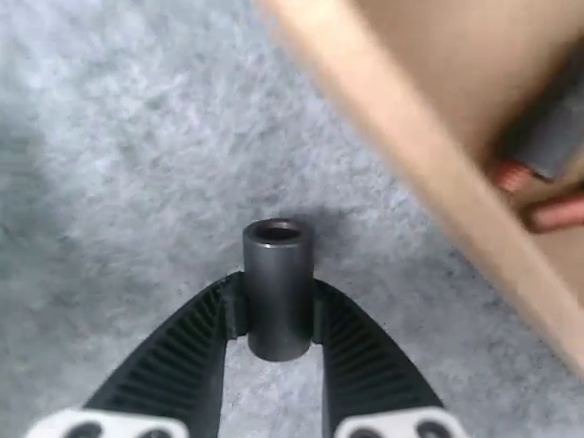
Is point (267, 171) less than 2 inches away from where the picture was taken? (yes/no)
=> no
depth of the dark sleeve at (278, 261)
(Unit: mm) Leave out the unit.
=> 104
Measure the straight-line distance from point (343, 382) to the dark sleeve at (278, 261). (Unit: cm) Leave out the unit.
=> 3
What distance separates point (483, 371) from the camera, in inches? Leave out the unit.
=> 6
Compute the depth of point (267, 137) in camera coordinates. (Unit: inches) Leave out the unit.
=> 5
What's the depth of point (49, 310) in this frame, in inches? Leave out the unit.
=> 5
